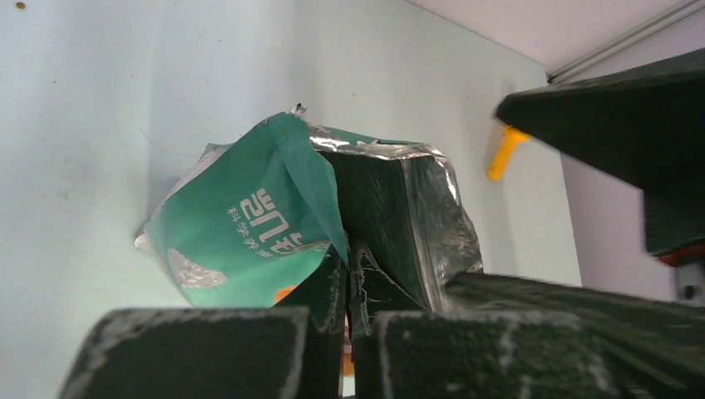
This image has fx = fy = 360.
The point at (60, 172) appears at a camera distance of 0.38 meters.
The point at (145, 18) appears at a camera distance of 0.46 meters.
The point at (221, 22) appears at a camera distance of 0.51 meters.
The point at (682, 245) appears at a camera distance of 0.13 meters.
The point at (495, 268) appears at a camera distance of 0.67 meters.
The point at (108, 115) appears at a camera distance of 0.41 meters.
